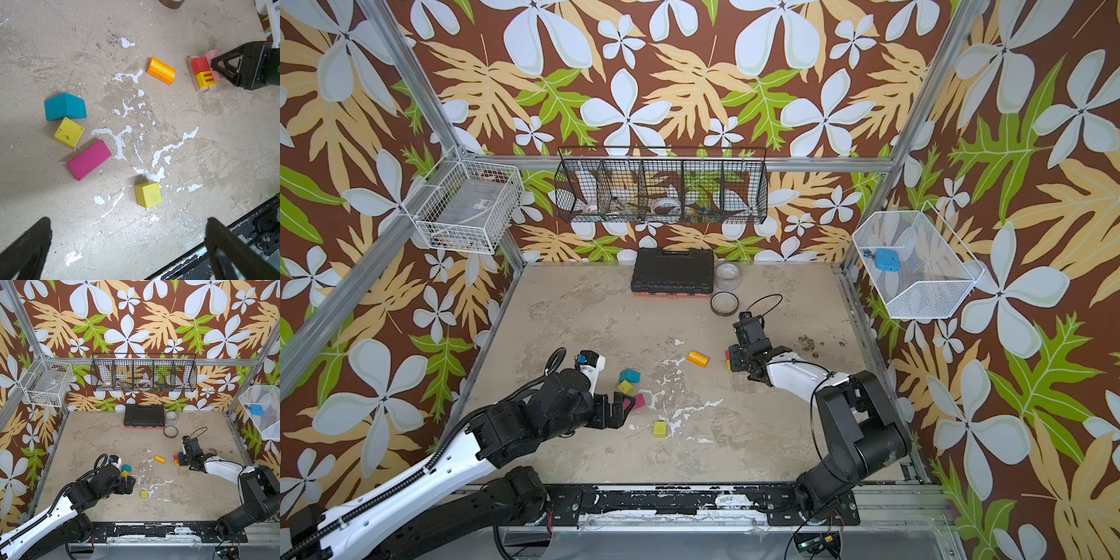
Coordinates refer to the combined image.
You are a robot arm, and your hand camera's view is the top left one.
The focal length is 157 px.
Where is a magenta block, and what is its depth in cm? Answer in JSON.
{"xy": [89, 160], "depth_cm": 22.8}
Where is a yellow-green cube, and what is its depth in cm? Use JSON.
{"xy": [68, 132], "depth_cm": 20.9}
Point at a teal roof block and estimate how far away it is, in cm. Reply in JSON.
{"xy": [65, 106], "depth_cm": 21.6}
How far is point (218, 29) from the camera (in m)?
0.435
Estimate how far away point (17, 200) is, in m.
0.199
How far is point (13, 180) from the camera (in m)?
0.202
